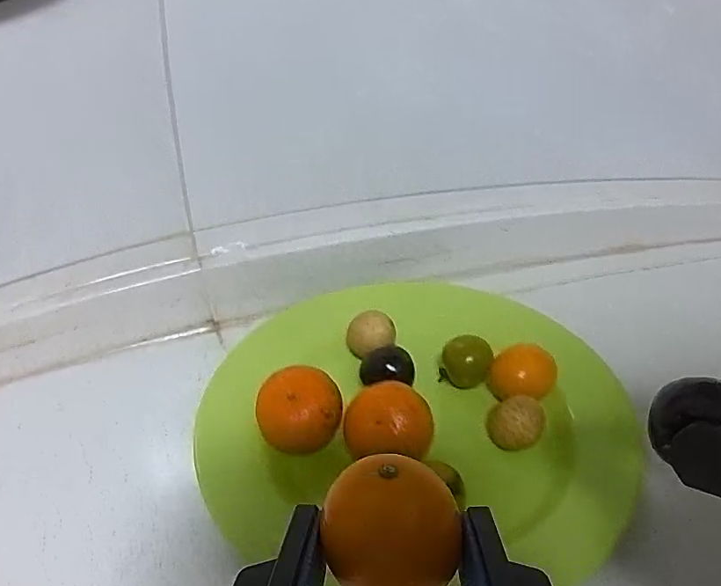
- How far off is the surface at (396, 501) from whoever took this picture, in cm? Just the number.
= 9.7
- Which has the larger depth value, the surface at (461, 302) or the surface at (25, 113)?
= surface at (461, 302)
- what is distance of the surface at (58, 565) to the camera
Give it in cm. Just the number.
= 19.5
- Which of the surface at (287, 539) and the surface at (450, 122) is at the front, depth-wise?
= surface at (287, 539)
